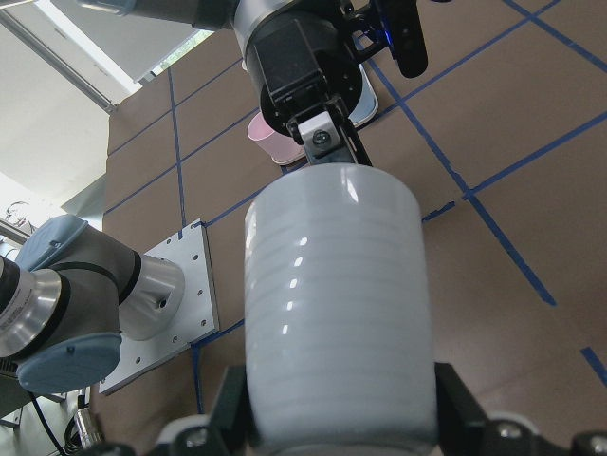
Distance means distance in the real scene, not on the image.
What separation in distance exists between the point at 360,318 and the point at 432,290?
0.455 meters

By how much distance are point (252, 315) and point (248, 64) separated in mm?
219

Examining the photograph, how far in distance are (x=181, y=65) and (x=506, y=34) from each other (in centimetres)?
92.8

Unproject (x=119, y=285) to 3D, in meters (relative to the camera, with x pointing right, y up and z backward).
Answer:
(-0.286, -0.088, -0.680)

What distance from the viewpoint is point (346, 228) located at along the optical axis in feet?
0.466

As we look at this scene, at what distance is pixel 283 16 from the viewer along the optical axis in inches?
12.02

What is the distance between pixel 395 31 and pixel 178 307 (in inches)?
23.71

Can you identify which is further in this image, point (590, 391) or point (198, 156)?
point (198, 156)

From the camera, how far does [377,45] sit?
0.321m

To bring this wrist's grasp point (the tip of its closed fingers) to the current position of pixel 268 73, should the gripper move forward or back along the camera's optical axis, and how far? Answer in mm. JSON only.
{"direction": "forward", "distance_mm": 88}

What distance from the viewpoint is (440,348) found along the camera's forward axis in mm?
519

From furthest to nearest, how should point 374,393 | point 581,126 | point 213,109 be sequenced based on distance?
point 213,109
point 581,126
point 374,393

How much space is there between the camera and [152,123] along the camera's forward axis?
1.206m

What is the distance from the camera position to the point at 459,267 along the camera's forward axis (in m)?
0.556

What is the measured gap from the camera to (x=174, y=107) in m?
1.189

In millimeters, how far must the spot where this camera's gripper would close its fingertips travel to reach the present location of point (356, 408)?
41

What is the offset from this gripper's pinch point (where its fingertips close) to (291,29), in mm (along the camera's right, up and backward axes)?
(-20, 176, -104)

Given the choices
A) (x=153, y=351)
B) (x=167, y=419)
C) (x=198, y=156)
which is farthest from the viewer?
(x=198, y=156)

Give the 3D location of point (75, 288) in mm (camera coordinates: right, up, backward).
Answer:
(-285, -74, -545)

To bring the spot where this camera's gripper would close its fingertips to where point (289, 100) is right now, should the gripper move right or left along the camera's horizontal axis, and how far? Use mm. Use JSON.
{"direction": "left", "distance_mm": 20}

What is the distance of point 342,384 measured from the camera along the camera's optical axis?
12.3 centimetres

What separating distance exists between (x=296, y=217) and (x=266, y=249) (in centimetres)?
1.6

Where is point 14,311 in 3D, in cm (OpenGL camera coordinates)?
(-32.3, -9.2, -48.8)

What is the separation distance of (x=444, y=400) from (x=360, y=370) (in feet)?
0.103

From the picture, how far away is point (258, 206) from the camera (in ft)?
0.540

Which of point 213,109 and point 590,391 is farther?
point 213,109
